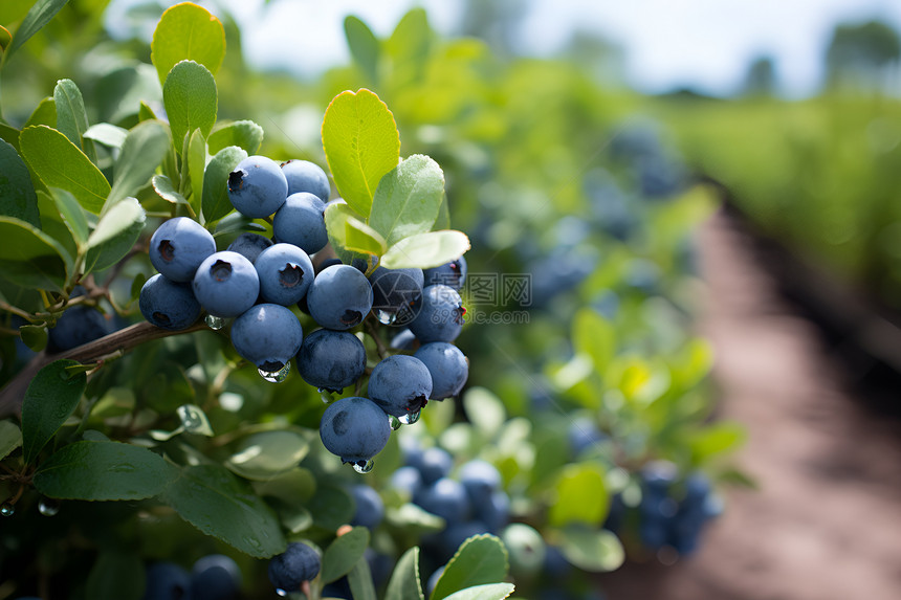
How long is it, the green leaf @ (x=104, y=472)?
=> Approx. 32 mm.
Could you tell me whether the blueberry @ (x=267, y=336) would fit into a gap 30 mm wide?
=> Yes.
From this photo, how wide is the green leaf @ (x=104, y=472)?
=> Approx. 13 mm.
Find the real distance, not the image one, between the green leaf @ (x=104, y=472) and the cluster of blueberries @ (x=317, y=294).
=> Approx. 63 mm.
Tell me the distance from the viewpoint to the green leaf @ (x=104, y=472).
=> Approx. 168 mm.
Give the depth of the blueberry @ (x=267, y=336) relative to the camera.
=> Approx. 161 mm.
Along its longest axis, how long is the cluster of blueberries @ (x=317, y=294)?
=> Approx. 74 mm.
